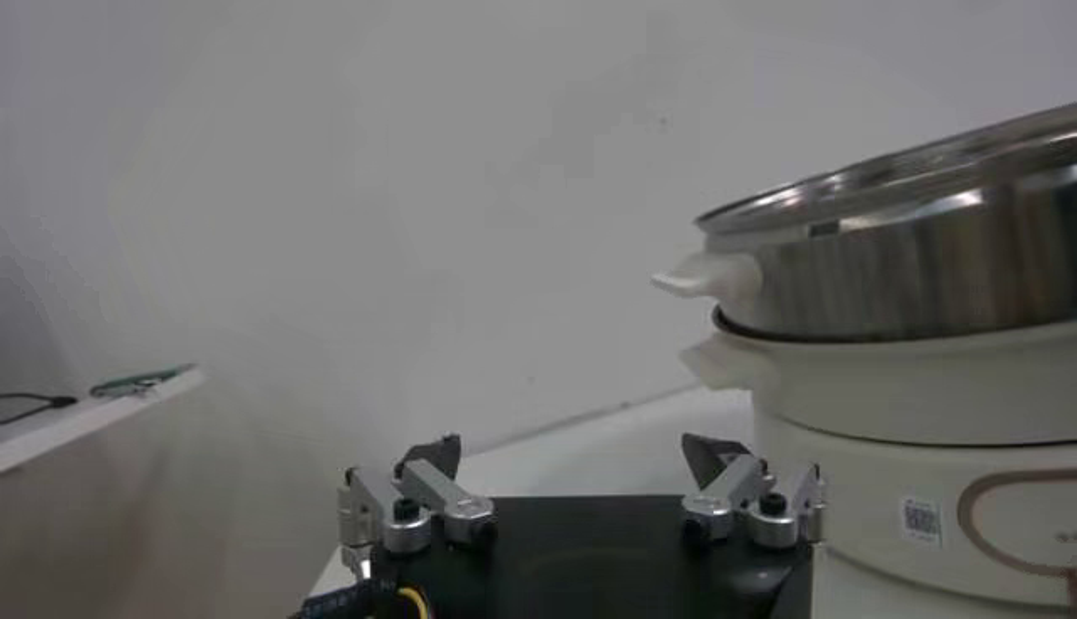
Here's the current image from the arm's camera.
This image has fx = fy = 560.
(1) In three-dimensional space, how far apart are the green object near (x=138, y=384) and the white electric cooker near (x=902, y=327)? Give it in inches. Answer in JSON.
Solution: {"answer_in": 23.4}
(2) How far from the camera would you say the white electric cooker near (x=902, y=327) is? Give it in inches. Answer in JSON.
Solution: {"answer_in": 10.1}
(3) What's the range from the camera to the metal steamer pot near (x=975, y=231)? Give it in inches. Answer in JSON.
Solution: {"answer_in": 9.1}
